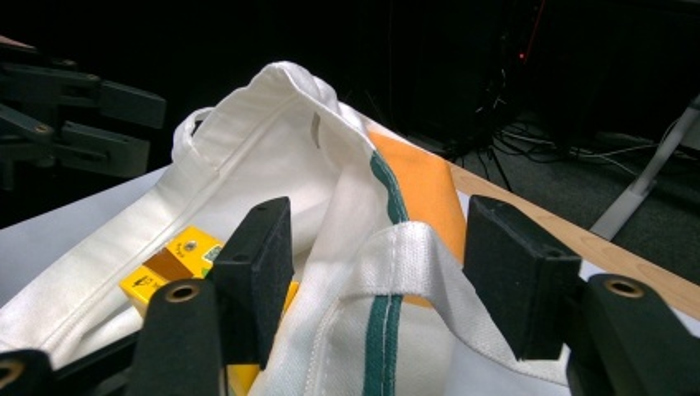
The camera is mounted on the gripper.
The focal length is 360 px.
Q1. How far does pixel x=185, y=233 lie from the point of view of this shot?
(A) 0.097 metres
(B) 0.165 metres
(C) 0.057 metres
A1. B

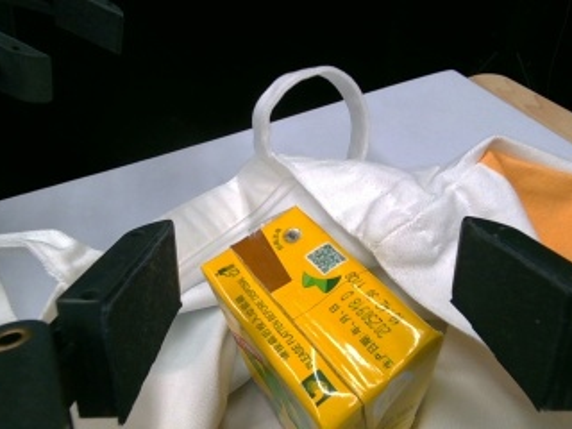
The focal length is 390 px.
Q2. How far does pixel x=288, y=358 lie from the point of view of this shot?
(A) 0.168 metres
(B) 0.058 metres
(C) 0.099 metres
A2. C

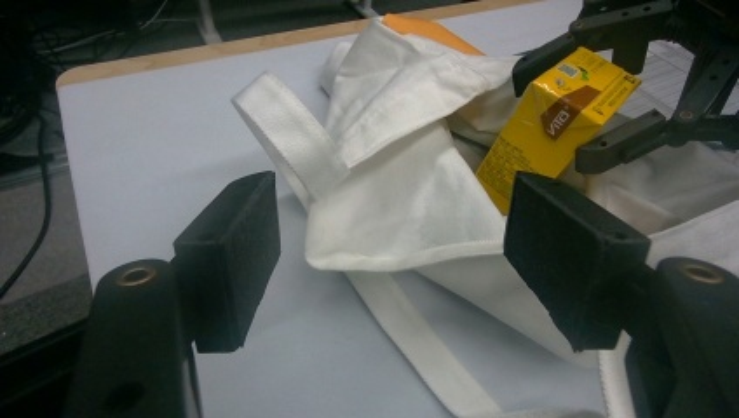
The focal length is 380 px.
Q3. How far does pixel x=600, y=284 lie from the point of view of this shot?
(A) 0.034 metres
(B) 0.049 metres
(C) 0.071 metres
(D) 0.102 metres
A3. C

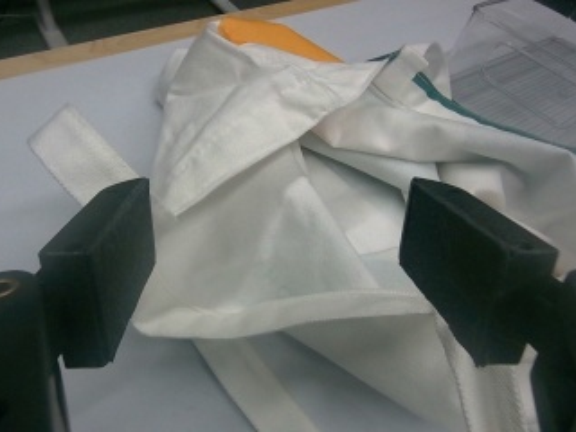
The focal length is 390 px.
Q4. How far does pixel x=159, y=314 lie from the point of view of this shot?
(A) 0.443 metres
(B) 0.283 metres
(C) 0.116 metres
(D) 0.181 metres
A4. D

